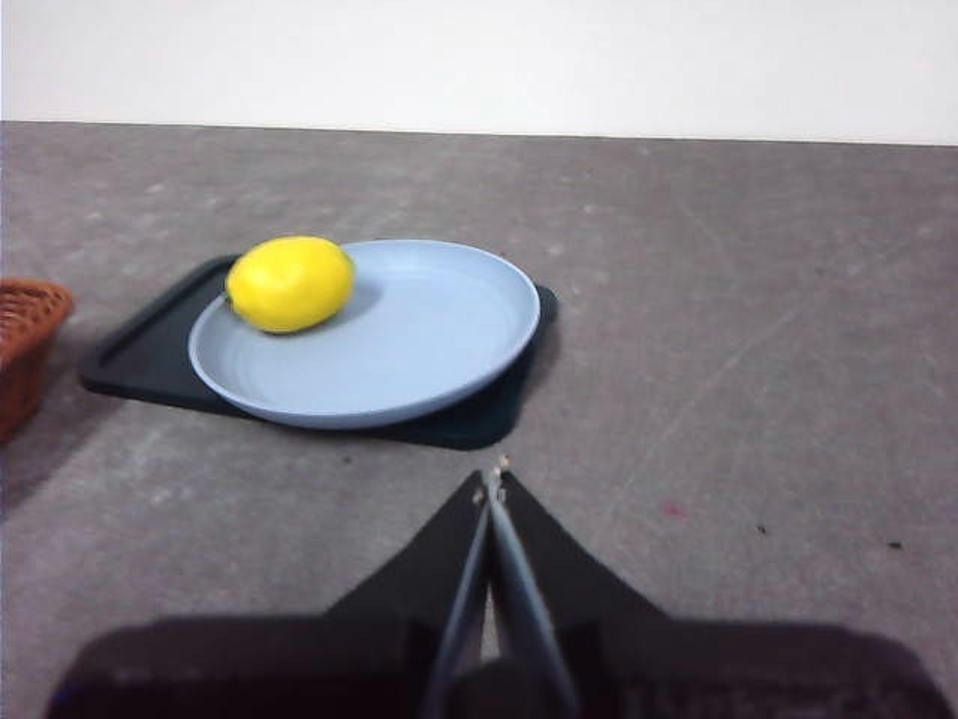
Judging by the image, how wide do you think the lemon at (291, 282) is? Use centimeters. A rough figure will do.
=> 7
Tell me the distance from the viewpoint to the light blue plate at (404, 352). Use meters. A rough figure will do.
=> 0.40
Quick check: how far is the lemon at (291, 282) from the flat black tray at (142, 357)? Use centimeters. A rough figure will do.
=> 11
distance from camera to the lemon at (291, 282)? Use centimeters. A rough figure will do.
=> 39
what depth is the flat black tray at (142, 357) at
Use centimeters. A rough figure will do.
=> 42
